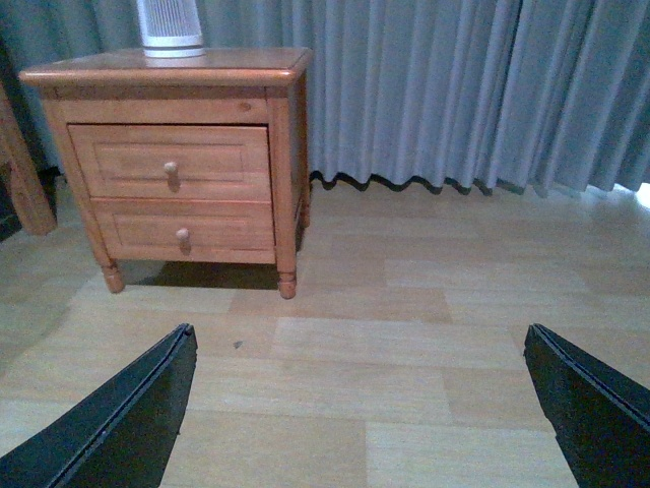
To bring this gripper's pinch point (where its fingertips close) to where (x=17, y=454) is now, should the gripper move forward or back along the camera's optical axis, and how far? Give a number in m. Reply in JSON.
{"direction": "back", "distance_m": 0.039}

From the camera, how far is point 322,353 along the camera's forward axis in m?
0.819

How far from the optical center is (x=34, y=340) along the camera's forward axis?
0.853 m

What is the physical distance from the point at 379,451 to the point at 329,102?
914 millimetres

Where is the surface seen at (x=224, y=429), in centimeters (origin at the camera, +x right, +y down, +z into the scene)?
(-16.7, 30.0, 66.7)

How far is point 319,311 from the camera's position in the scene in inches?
36.71

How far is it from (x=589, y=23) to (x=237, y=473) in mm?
1269

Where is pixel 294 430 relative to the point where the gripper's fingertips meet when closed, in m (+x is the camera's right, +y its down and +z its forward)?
(-0.060, 0.277, 0.565)

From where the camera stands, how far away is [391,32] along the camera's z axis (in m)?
1.058

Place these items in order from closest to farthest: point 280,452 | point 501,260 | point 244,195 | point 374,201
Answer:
point 280,452 → point 244,195 → point 501,260 → point 374,201

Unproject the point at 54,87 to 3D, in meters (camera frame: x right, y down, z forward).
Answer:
(-0.479, -0.285, 0.708)

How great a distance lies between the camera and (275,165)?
0.764 meters

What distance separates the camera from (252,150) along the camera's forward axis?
0.758 meters

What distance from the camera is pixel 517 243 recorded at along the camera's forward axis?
1185mm

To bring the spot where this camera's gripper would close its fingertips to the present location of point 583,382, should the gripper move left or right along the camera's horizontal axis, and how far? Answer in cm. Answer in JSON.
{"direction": "right", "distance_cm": 4.4}

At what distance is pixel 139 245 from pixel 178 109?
31.1 centimetres

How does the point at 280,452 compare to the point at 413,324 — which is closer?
the point at 280,452

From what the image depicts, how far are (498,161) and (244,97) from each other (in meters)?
0.840

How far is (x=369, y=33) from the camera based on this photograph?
1054mm

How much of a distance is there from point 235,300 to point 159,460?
907 mm

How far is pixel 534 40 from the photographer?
1040 mm

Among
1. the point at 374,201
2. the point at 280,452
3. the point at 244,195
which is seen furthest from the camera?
the point at 374,201

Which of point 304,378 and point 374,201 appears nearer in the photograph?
point 304,378

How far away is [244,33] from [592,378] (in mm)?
1135

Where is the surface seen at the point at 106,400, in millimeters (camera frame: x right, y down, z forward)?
(-40, 27, 73)

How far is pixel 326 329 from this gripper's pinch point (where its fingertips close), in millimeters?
797

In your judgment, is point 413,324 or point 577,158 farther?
point 577,158
